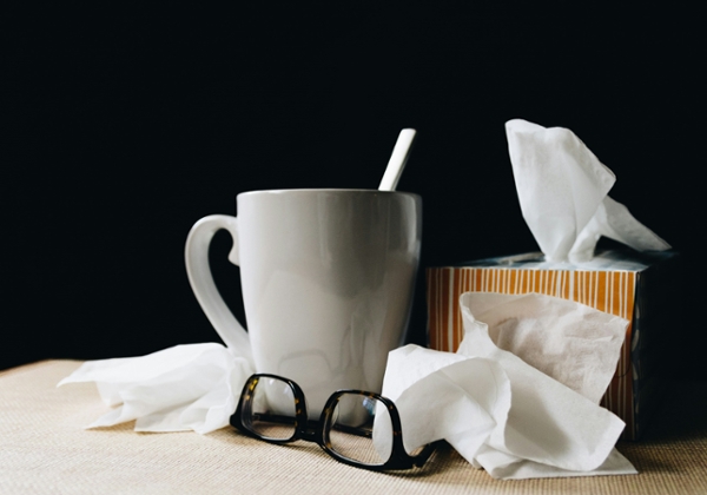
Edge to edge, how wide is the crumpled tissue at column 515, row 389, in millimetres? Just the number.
111

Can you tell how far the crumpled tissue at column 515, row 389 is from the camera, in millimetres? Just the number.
485

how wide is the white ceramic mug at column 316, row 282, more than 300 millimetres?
no

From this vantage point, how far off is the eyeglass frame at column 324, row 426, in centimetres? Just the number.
49.7

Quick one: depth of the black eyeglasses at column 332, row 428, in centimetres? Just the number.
51.3

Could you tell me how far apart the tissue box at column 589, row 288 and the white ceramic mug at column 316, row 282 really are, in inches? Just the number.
5.6

